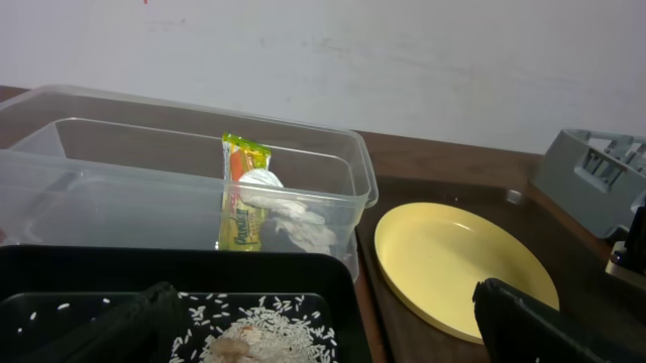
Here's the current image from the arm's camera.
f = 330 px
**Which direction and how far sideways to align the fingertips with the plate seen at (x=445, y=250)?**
13.6 centimeters to the right, roughly.

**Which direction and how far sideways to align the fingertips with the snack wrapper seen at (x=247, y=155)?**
8.1 centimeters to the left, roughly.

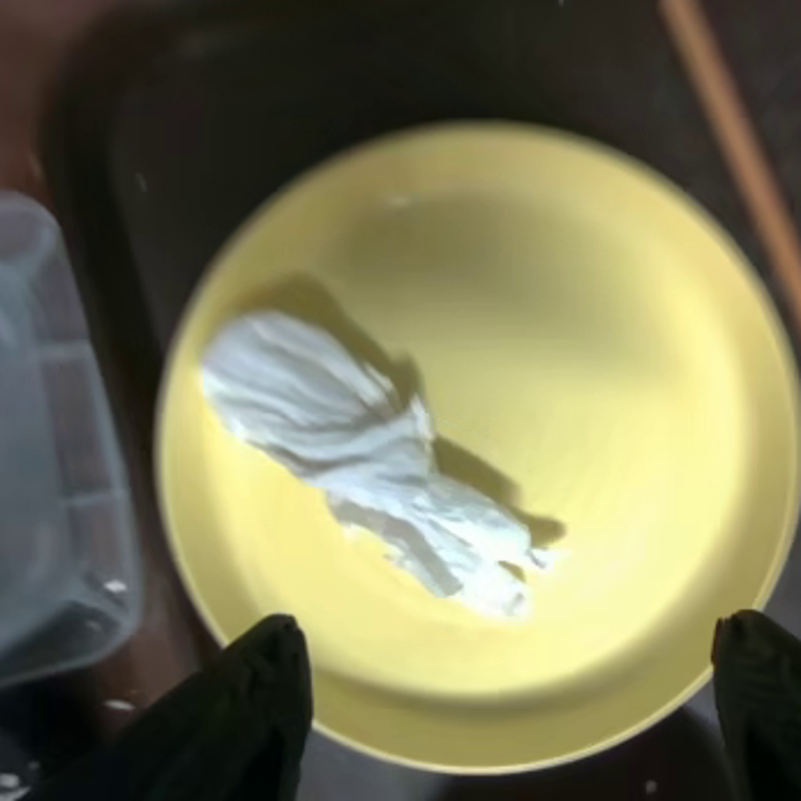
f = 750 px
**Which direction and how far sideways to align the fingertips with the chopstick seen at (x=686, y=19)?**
6.1 centimeters to the right, roughly.

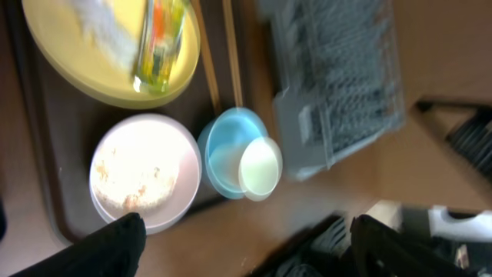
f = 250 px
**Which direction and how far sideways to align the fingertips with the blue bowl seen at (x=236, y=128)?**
1.7 centimeters to the left, roughly.

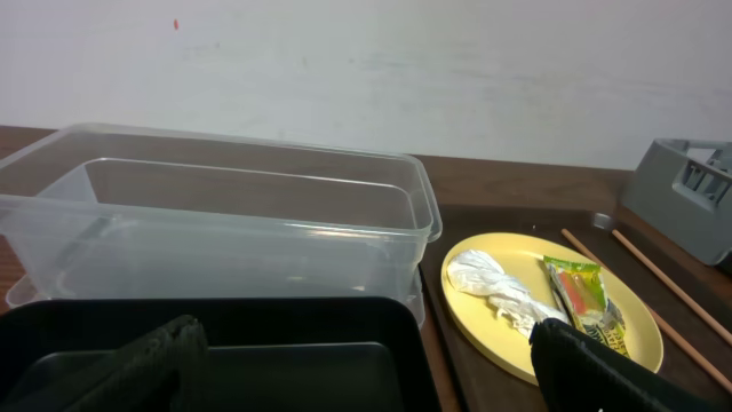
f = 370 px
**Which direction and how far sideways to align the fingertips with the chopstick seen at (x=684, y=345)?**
27.2 centimeters to the right, roughly.

